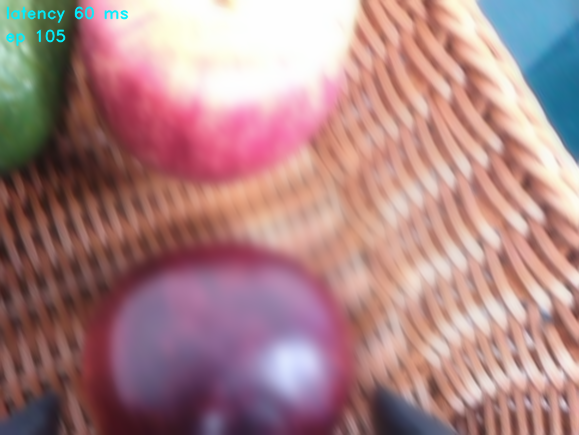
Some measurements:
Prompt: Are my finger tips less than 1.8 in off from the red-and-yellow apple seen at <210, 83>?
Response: nope

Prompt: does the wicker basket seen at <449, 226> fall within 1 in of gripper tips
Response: nope

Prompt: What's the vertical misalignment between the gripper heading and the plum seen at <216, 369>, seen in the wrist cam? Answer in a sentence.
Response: Nudge it 0.7 in up.

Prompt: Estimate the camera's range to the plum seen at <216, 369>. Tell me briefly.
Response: 4.0 in, roughly.

